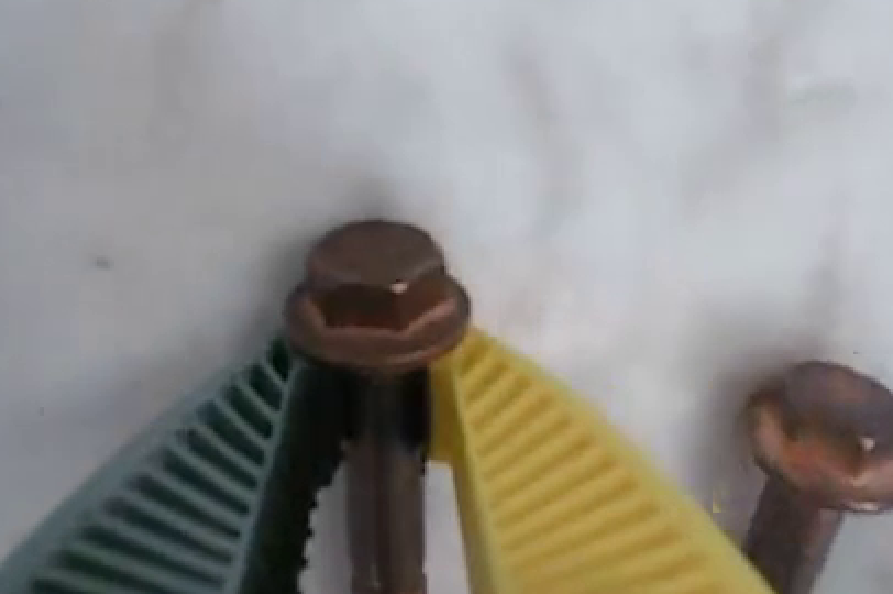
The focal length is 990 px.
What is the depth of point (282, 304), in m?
0.129
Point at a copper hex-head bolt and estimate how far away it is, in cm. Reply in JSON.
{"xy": [830, 430], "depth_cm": 12.6}
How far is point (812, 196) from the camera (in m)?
0.126
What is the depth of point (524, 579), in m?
0.088
